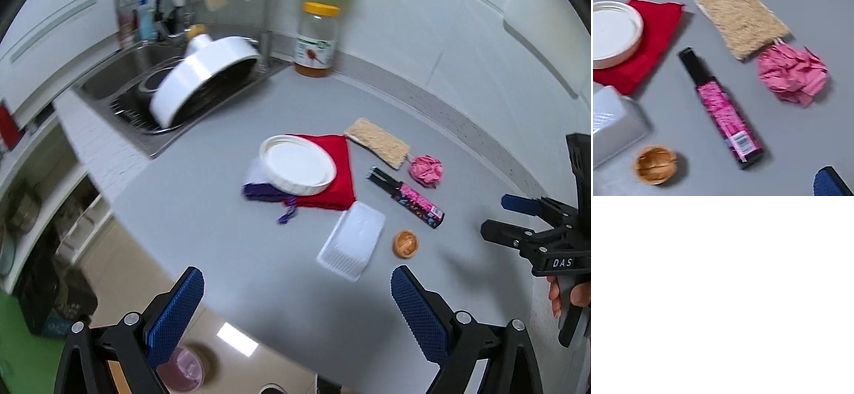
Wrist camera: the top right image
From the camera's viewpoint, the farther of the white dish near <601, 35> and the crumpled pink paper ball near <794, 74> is the white dish.
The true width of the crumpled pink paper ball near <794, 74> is 6.2 centimetres.
